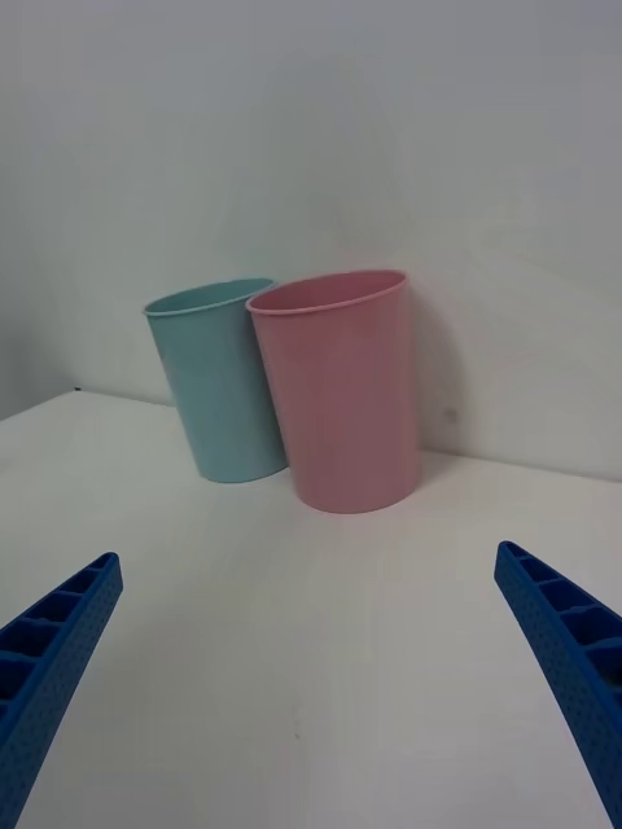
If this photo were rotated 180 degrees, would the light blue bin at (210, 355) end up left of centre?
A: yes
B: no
B: no
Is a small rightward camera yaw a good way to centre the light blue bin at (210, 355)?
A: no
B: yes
A: no
